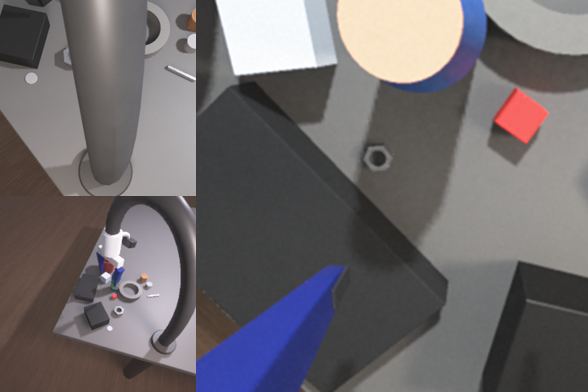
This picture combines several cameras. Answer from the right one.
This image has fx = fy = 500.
Prompt: If you measured straight from the bottle @ (x=412, y=20) to the box @ (x=279, y=230) with a ruler, what would you get? (in centimeters) A rough figure will do. Number only.
Response: 16

Prompt: I want to know how far the nut @ (x=372, y=162) is from the point at (x=206, y=339). (in centimeters) A rough figure will do. Number only.
Response: 106

Prompt: Checking: how far is the nut @ (x=372, y=162) from my camera right now? (in centimeters) A rough figure will do. Number only.
Response: 27

